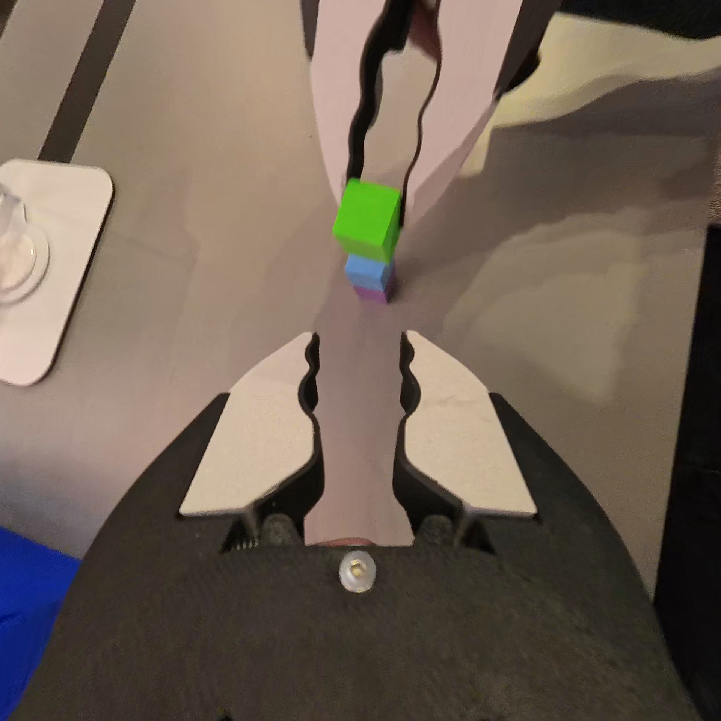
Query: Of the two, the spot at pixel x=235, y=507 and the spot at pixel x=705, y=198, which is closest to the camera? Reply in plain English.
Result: Going with the spot at pixel x=235, y=507.
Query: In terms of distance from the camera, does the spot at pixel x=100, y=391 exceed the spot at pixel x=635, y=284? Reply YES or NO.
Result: YES
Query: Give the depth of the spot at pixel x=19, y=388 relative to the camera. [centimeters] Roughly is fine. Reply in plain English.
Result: About 29 cm.
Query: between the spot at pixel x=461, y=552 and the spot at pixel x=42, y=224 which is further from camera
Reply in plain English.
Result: The spot at pixel x=42, y=224 sits farther back.
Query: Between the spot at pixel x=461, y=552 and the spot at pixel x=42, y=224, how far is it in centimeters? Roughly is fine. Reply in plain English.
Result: It's about 46 cm.
